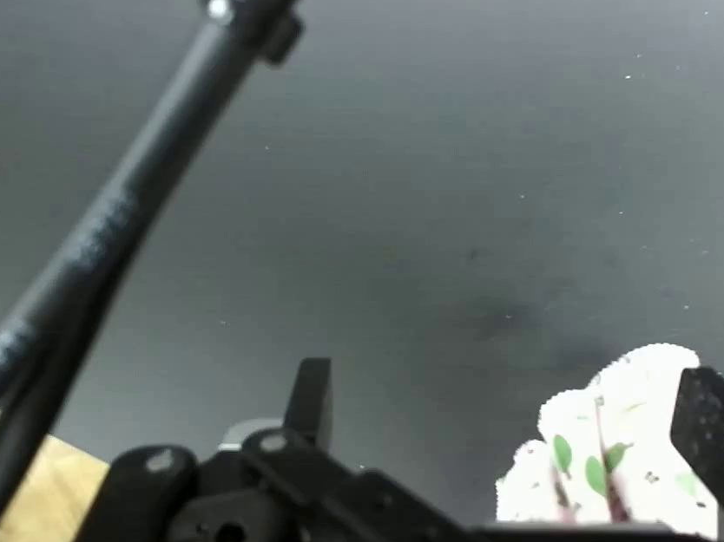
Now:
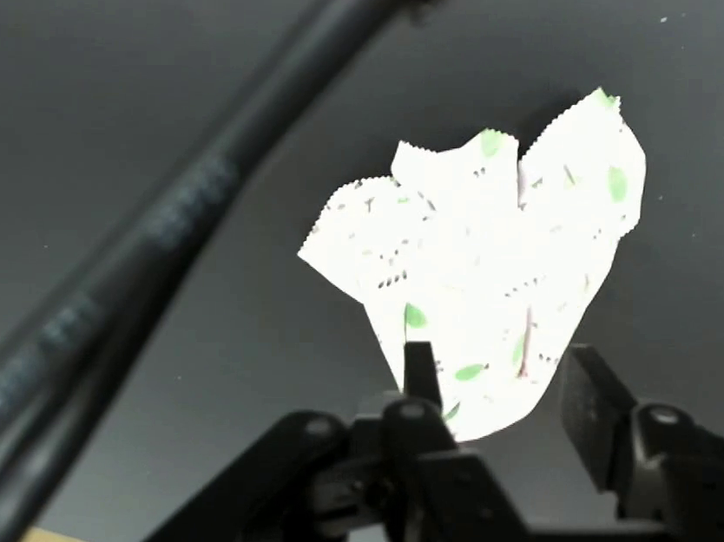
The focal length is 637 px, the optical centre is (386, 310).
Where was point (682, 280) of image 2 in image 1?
[636, 282]
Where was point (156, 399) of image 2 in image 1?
[202, 340]
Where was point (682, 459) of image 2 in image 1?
on the gripper
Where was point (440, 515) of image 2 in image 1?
on the gripper
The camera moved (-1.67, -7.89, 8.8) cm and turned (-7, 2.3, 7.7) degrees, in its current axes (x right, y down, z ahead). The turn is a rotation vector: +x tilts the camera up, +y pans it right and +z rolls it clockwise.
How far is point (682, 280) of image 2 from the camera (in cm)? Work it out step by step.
Same point in image 1: (636, 282)
Lens distortion: small
With the camera's turn undone = (636, 282) rotated by (7, -2.3, -7.7) degrees = (600, 173)
Disparity in y = 173 − 280 = -107 px
Pixels from centre = 173 − 310 = -137 px
Depth = (focal length × move down − pixels from centre × move ahead) / disparity = (637 × (-7.89) − (-137) × 8.8) / (-107) = (-5025.93 − (-1205.6)) / (-107) = -3820.33 / (-107) = 35.7 cm
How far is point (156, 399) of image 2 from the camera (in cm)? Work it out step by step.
Same point in image 1: (202, 340)
Lens distortion: small
With the camera's turn undone = (202, 340) rotated by (7, -2.3, -7.7) degrees = (175, 289)
Disparity in y = 289 − 399 = -110 px
Pixels from centre = 289 − 310 = -21 px
Depth = (focal length × move down − pixels from centre × move ahead) / disparity = (637 × (-7.89) − (-21) × 8.8) / (-110) = (-5025.93 − (-184.8)) / (-110) = -4841.13 / (-110) = 44.0 cm
